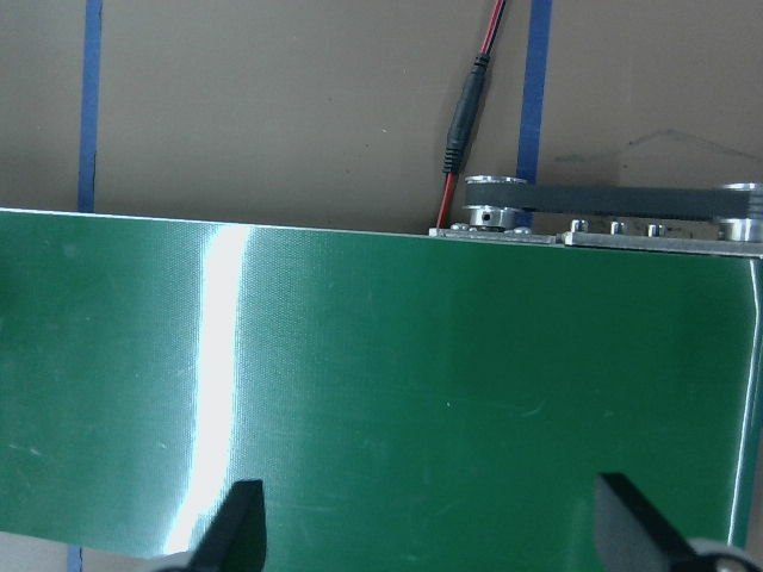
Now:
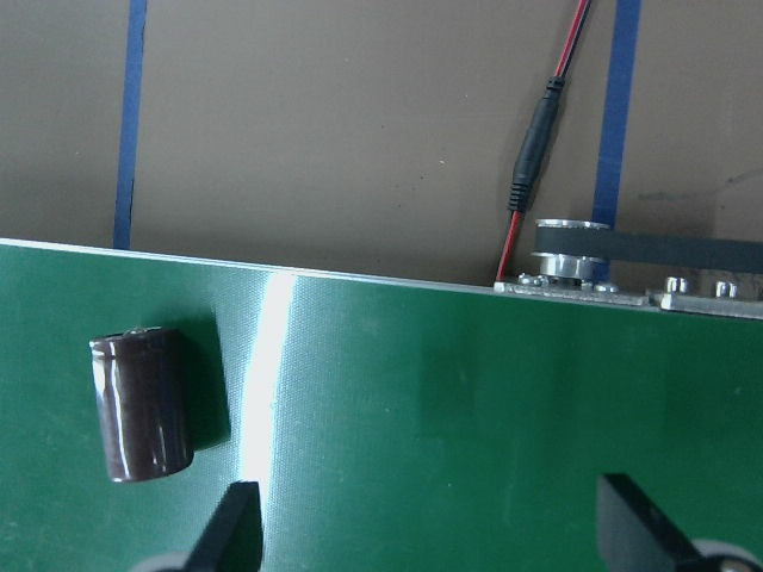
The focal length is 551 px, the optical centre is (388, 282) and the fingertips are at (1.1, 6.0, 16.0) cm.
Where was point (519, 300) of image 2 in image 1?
[448, 242]
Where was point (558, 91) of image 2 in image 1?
[484, 66]
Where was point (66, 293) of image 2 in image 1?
[29, 252]
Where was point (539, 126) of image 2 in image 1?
[468, 98]
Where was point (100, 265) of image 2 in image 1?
[58, 224]
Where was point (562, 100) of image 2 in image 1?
[487, 74]
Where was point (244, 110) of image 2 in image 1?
[200, 85]
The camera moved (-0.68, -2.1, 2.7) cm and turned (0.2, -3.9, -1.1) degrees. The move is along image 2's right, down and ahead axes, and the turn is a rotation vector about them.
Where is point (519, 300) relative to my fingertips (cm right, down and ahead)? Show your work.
Match in image 1: (448, 242)
Lens distortion: small
Corrected for the turn = (448, 242) rotated by (-0.2, 3.9, 1.1) degrees = (487, 245)
Parallax in y = 245 - 300 = -55 px
Pixels from centre = 245 - 282 = -37 px
Depth = (focal length * move down - pixels from centre * move ahead) / parallax = (551 * (-2.1) - (-37) * 2.7) / (-55) = (-1157.1 - (-99.9)) / (-55) = -1057.2 / (-55) = 19.2 cm
Right of the camera = (x - centre x) * depth / focal length = (519 - 388) * 19.2 / 551 = 4.6 cm
Down from the camera = (y - centre y) * depth / focal length = (300 - 282) * 19.2 / 551 = 0.6 cm
From the fingertips = (right, down, depth) - fingertips = (4.6, 0.6, 19.2) - (1.1, 6.0, 16.0) = (3.5, -5.4, 3.2) cm
Between the fingers? no
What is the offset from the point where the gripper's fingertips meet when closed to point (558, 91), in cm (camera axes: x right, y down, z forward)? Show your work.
Match in image 1: (484, 66)
Lens distortion: small
Corrected for the turn = (484, 66) rotated by (-0.2, 3.9, 1.1) degrees = (527, 67)
Parallax in x = 527 - 558 = -31 px
Pixels from centre = 527 - 388 = 139 px
Depth = (focal length * move right - pixels from centre * move ahead) / parallax = (551 * (-0.68) - 139 * 2.7) / (-31) = (-374.68 - 375.3) / (-31) = -749.98 / (-31) = 24.2 cm
Right of the camera = (x - centre x) * depth / focal length = (558 - 388) * 24.2 / 551 = 7.5 cm
Down from the camera = (y - centre y) * depth / focal length = (91 - 282) * 24.2 / 551 = -8.4 cm
From the fingertips = (right, down, depth) - fingertips = (7.5, -8.4, 24.2) - (1.1, 6.0, 16.0) = (6.4, -14.4, 8.2) cm
Between the fingers? no
